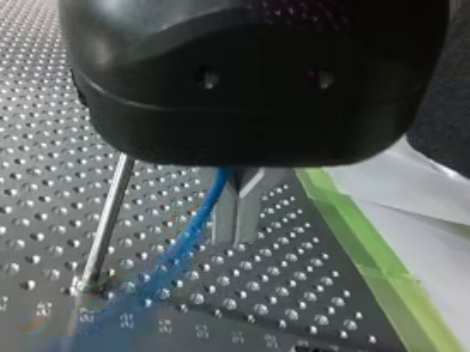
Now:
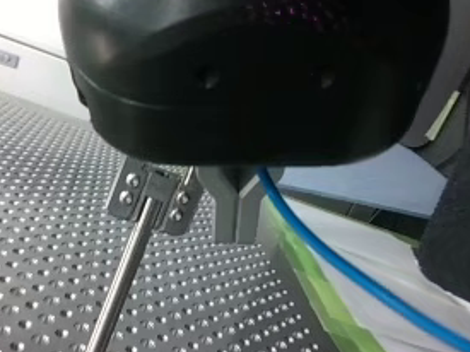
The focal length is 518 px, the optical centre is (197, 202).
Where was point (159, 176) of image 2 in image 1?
hidden
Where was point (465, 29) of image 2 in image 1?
out of view
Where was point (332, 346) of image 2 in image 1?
[314, 210]
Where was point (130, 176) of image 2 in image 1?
hidden
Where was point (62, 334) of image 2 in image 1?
[77, 206]
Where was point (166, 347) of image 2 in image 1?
[168, 215]
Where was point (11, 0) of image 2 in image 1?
out of view
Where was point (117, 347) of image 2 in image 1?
[125, 216]
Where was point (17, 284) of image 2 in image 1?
[32, 165]
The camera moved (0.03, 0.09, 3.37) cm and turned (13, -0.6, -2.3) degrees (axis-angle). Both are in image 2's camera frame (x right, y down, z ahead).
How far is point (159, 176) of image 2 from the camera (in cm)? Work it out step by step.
In image 1: hidden, so can't triangulate
Depth by eye ~ 18.6 cm
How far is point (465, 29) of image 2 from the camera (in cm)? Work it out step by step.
In image 1: out of view, so can't triangulate
Depth by eye ~ 119.9 cm
